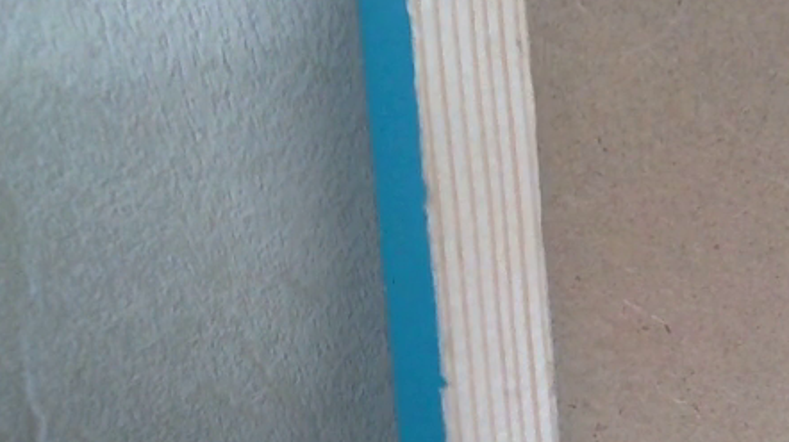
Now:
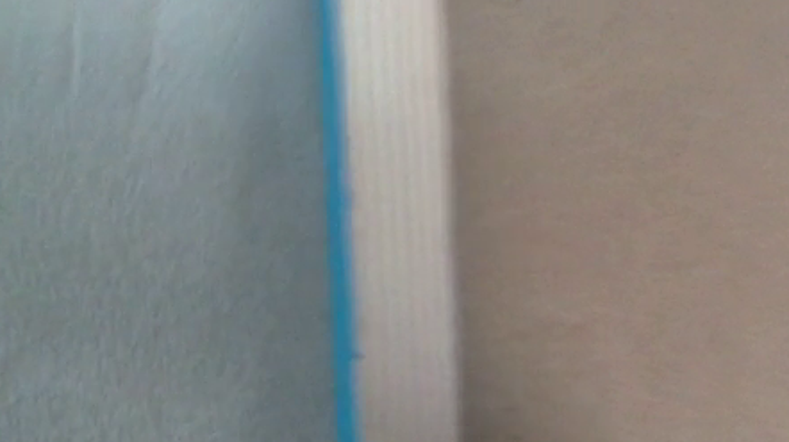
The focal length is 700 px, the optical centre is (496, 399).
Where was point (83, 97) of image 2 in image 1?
out of view
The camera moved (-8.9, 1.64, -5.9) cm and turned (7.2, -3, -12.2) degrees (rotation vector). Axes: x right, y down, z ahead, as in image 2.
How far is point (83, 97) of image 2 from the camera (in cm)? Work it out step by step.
Match in image 1: out of view, so can't triangulate
Depth ≈ 10.1 cm
